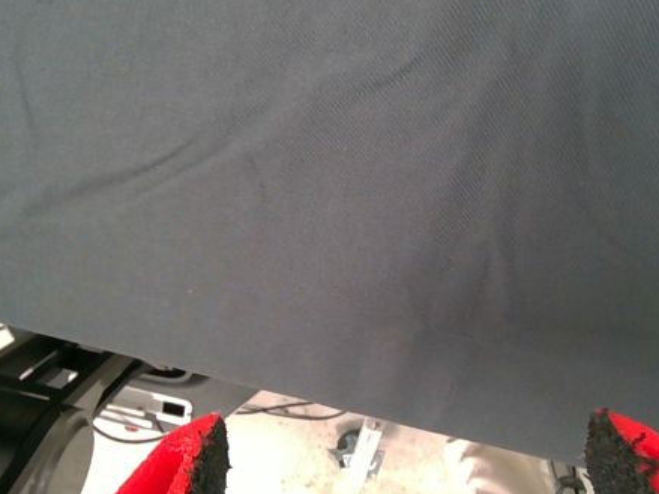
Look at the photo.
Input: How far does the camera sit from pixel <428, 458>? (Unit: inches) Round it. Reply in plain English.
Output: Looks like 61 in.
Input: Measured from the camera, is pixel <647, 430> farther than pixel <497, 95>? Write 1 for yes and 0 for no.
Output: 0
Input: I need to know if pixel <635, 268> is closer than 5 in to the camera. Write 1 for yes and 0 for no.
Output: 0
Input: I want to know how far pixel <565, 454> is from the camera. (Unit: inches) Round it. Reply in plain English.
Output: Roughly 9 in from the viewpoint.
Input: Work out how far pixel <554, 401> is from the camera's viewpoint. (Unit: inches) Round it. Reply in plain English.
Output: It's about 9 in away.
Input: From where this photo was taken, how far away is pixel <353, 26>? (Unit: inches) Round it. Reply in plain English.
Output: About 7 in.
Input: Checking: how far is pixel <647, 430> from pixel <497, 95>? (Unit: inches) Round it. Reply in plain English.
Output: 5 in
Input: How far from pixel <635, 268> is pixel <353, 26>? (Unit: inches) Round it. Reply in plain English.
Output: roughly 5 in
